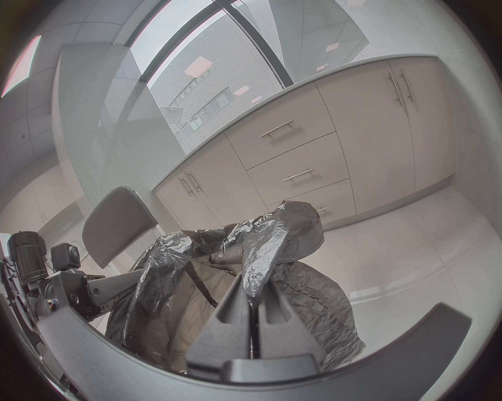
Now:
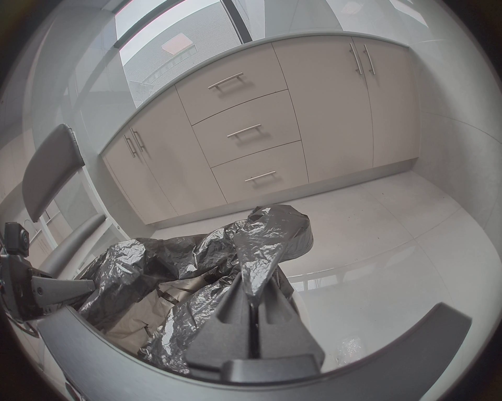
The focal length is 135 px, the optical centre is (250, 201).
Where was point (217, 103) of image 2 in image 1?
[270, 150]
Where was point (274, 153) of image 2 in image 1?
[325, 191]
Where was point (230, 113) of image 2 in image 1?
[283, 159]
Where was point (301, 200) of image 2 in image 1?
[348, 227]
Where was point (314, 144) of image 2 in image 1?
[361, 180]
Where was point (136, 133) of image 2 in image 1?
[190, 175]
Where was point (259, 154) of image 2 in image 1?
[311, 193]
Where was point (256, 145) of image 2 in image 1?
[309, 186]
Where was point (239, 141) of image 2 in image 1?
[293, 183]
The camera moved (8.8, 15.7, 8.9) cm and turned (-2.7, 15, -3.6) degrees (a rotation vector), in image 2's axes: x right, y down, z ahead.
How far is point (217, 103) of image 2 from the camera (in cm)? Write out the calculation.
In image 1: (270, 150)
Lens distortion: too large to triangulate
Depth by eye ≈ 48.8 cm
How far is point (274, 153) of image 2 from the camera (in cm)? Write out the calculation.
In image 1: (325, 191)
Lens distortion: too large to triangulate
Depth by eye ≈ 58.8 cm
